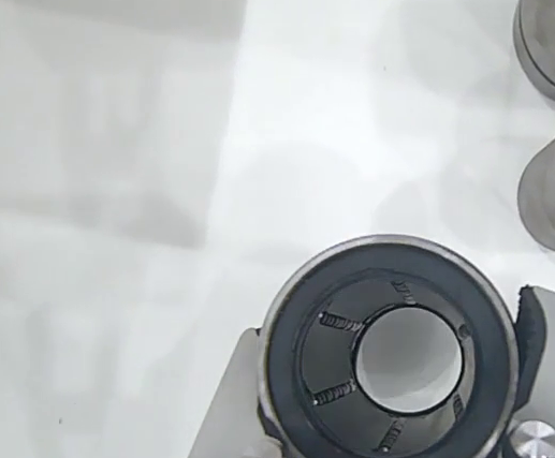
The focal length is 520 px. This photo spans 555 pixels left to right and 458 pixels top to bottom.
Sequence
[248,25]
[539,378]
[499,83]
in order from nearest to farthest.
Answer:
[539,378] < [499,83] < [248,25]

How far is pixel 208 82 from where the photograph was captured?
0.629ft

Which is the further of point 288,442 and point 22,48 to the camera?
point 22,48

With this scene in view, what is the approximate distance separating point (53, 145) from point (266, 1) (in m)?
0.088

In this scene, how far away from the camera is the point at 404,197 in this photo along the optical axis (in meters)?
0.172

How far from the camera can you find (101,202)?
0.200 meters

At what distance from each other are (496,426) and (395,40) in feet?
0.437

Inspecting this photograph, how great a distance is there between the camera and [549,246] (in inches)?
6.07

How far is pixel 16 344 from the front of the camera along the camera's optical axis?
207 mm

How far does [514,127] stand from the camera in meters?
0.163

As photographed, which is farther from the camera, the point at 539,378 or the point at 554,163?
the point at 554,163

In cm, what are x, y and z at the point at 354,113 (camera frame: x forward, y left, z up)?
(17.8, -2.4, 3.8)

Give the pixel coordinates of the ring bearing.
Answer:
[302,354]

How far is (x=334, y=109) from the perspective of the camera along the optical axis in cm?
18.0

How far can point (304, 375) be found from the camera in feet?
0.334

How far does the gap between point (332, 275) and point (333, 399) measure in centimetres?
2.8

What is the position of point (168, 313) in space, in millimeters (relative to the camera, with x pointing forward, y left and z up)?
(192, 39, -30)

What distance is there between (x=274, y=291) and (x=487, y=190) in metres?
0.080
